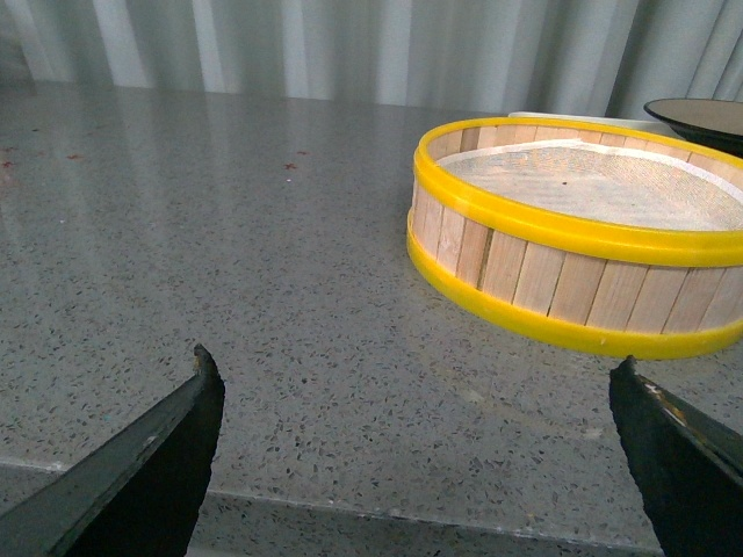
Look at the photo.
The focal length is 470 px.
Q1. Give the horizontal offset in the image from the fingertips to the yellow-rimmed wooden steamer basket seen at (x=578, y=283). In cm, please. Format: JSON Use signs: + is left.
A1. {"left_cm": -8.7}

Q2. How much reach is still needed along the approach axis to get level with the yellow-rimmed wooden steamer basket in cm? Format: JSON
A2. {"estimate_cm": 10.8}

